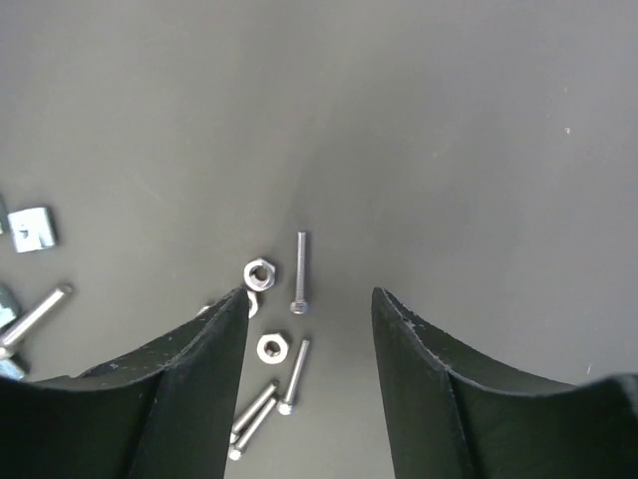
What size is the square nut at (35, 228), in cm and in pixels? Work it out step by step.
Actual size ≈ 2.0 cm
Edge pixels: (11, 234), (52, 225)
Size in the image = sqrt((52 - 11)^2 + (234 - 225)^2) = 42 px
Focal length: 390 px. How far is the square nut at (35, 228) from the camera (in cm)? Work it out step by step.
Distance from the camera = focal length * actual size / size in the image = 390 * 2.0 / 42 = 18.6 cm
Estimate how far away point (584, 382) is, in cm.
16.2
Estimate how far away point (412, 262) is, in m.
0.165
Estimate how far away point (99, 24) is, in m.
0.168
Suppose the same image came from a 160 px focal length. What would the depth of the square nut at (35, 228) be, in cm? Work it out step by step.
Distance from the camera = focal length * actual size / size in the image = 160 * 2.0 / 42 = 7.6 cm
